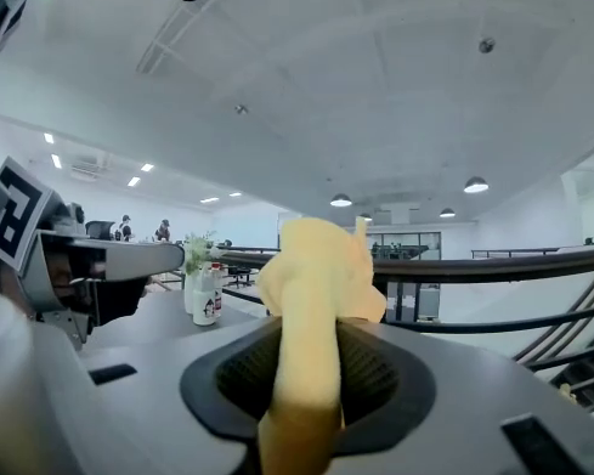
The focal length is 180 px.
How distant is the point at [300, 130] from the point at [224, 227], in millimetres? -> 5212 millimetres
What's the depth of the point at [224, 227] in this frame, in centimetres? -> 720.1 centimetres
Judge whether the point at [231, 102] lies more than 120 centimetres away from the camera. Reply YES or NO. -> YES
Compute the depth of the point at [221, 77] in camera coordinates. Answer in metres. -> 2.090 metres
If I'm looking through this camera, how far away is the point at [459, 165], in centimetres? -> 347.7 centimetres
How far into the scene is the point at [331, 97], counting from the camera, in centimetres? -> 250.9 centimetres
